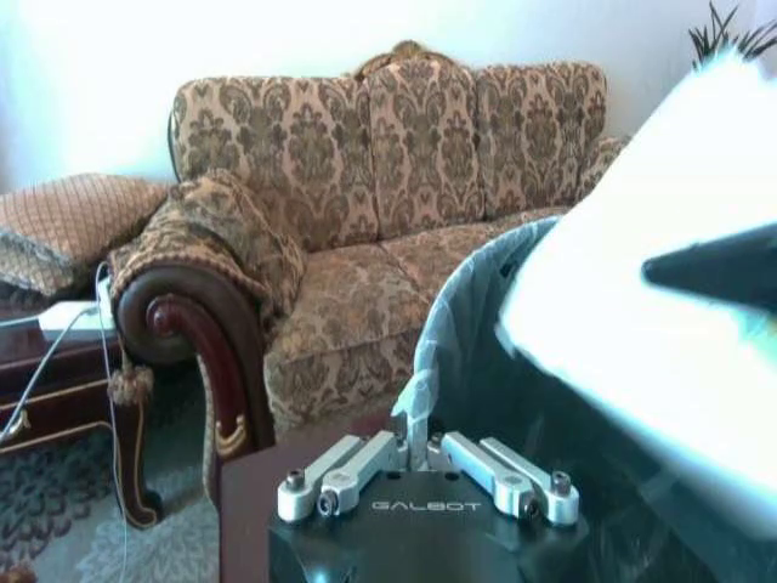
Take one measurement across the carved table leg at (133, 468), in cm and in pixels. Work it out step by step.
Actual size ≈ 36.1 cm
Endpoints: (124, 405), (143, 527)
Size in the image = √((143 - 124)² + (527 - 405)²) = 123 px
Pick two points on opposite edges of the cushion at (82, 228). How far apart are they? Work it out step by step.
Actual size ≈ 36.7 cm
Endpoints: (82, 175), (82, 283)
Size in the image = 283 - 175 = 108 px
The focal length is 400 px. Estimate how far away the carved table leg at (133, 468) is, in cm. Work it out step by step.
Distance = focal length × actual size / size in the image = 400 × 36.1 / 123 = 117.4 cm
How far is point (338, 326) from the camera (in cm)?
116.6
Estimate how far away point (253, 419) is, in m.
1.128
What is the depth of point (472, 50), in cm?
207.6
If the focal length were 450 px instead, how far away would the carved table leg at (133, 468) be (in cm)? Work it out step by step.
Distance = focal length × actual size / size in the image = 450 × 36.1 / 123 = 132.1 cm
